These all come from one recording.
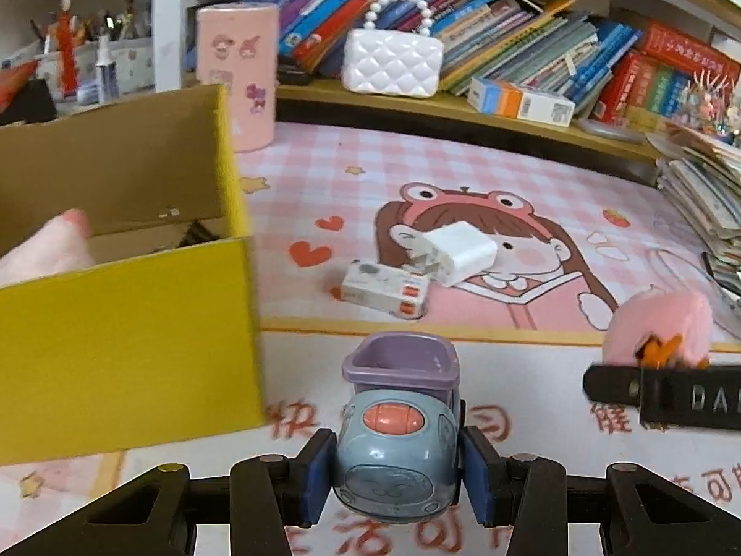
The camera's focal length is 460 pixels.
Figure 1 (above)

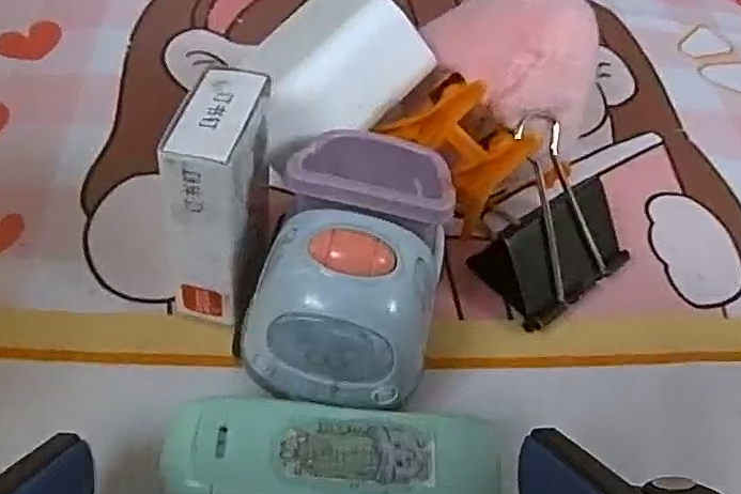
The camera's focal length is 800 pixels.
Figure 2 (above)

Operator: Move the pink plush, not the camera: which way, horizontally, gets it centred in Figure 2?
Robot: Left.
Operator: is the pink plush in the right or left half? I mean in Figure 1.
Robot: Left.
